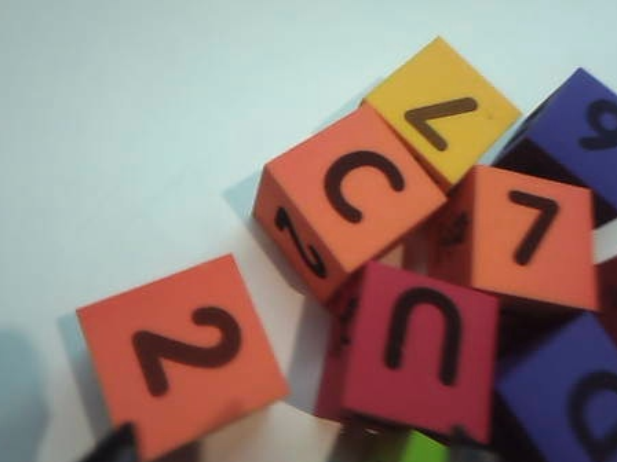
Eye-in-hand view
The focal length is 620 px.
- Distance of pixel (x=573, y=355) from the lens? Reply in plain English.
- The range from the camera to pixel (x=573, y=355) is 221 mm.
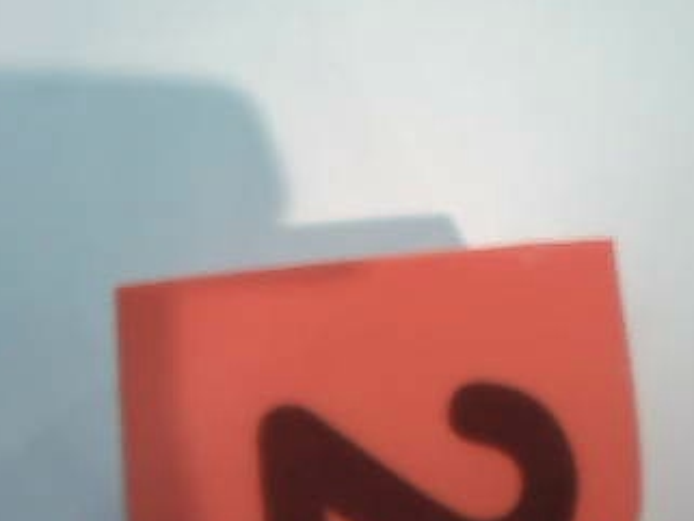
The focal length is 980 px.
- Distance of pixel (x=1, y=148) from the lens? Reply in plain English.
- The range from the camera to pixel (x=1, y=148) is 158 mm.
